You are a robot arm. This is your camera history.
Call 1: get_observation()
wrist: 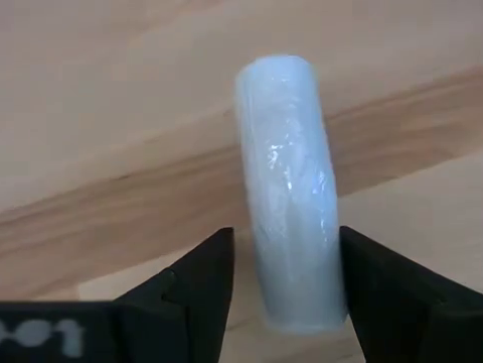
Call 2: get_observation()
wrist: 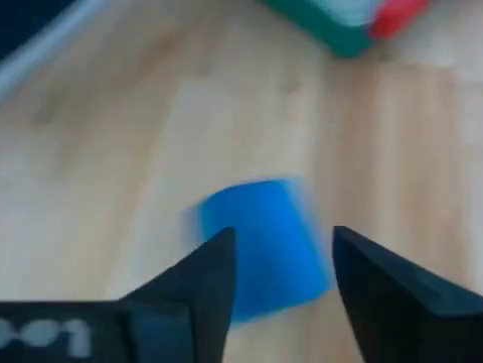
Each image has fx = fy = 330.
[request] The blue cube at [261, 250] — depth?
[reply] 5.0 inches
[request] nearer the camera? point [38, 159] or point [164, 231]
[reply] point [164, 231]
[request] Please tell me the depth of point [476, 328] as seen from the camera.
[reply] 1.7 inches
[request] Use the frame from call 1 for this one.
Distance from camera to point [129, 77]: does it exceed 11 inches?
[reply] no
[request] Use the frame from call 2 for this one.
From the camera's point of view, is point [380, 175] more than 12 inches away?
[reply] no
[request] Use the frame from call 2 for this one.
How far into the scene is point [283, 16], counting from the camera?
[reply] 9.4 inches
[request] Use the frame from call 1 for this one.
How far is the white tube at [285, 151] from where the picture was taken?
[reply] 3.7 inches
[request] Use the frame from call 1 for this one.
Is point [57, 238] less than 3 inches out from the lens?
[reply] no
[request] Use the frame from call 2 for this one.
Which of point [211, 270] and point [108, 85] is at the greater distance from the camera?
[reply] point [108, 85]
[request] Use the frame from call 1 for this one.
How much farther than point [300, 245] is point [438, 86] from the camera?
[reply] 0.8 inches
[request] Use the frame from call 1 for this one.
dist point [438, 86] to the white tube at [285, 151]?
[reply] 2.5 inches
